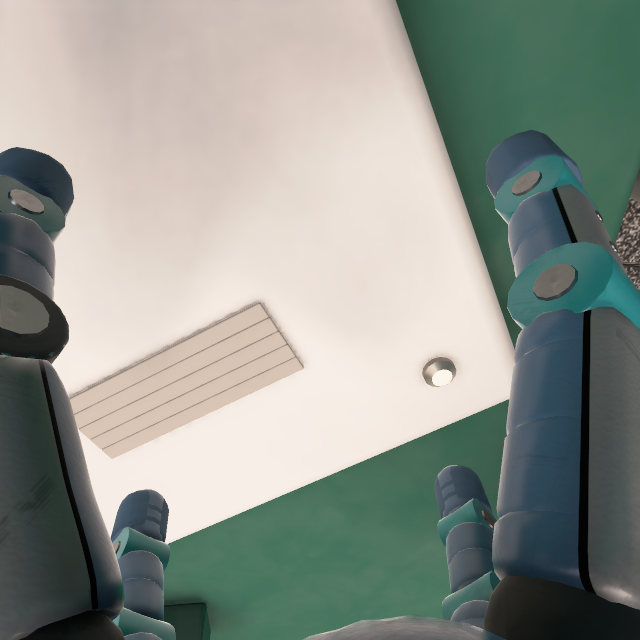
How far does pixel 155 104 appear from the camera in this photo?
0.502ft

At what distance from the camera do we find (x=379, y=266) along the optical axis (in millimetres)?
191

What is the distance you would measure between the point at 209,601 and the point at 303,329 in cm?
28.7

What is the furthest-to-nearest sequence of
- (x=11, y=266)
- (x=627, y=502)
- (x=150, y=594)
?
(x=150, y=594)
(x=11, y=266)
(x=627, y=502)

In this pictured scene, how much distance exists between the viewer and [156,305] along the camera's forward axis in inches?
7.50

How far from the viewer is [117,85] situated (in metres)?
0.149

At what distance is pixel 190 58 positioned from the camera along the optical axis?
147 mm

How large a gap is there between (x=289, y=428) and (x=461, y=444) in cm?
13.1

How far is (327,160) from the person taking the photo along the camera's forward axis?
167 millimetres

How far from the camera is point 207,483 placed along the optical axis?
247 millimetres

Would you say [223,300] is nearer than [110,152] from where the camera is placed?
No

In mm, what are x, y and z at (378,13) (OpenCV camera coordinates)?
(19, -99, 146)

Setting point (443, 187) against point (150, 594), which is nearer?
point (150, 594)

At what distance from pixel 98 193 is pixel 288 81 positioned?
7.9 centimetres

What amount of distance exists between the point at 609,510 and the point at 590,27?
213 millimetres

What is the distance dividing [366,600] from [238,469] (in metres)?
0.228

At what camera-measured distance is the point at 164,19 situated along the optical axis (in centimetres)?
14.1

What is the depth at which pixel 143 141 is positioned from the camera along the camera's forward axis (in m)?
0.158

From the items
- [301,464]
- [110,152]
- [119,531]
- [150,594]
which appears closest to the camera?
[150,594]

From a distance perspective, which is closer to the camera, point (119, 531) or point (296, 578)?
point (119, 531)

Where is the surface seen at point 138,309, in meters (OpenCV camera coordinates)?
(-0.076, -0.004, 0.191)

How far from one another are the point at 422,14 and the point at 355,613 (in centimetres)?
43.3

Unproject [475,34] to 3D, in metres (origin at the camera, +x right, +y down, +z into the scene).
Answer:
(0.062, -0.114, 0.182)
